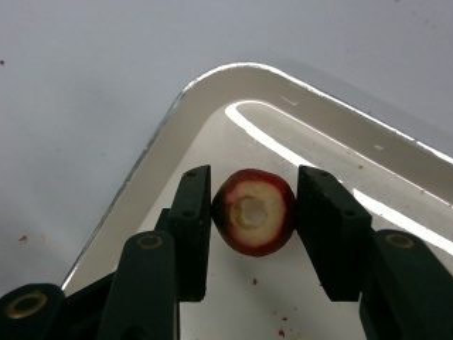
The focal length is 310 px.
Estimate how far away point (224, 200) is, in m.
0.09
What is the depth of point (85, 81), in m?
0.16
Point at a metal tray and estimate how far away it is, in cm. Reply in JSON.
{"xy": [249, 119], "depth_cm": 12.9}
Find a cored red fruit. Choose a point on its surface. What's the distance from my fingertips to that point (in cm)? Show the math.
Where the fingertips would meet: at (251, 193), depth ≈ 11.2 cm
Cored red fruit: at (254, 200), depth ≈ 8.4 cm
Forward = object depth - fingertip depth = 8.4 - 11.2 = -2.8 cm
Right of the fingertips ≈ -0.2 cm
Down from the fingertips ≈ 0.0 cm
Distance = sqrt(forward^2 + right^2 + down^2) = sqrt((-2.8)^2 + (-0.2)^2 + 0.0^2) = 2.8 cm
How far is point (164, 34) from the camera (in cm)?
14.8
